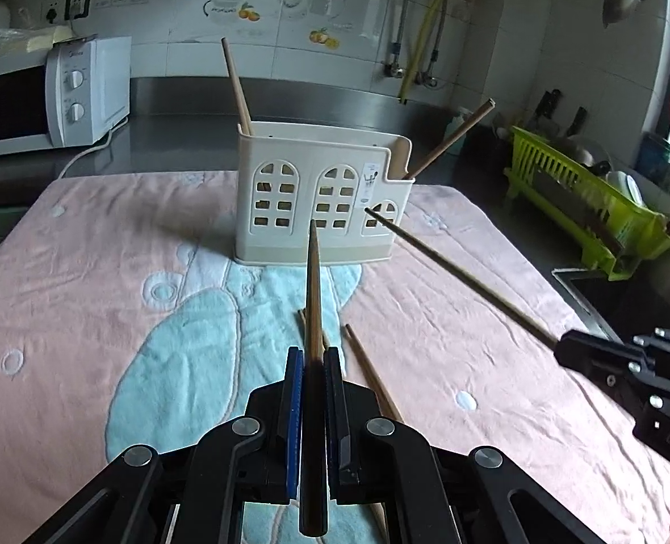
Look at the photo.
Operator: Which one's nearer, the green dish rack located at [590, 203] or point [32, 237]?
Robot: point [32, 237]
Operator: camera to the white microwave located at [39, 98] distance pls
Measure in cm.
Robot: 49 centimeters
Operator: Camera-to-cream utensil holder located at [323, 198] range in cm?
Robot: 35 centimeters
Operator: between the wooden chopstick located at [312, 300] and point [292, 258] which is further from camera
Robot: point [292, 258]
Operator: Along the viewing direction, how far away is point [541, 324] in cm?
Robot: 39 centimeters
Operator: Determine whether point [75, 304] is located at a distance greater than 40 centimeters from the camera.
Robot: no
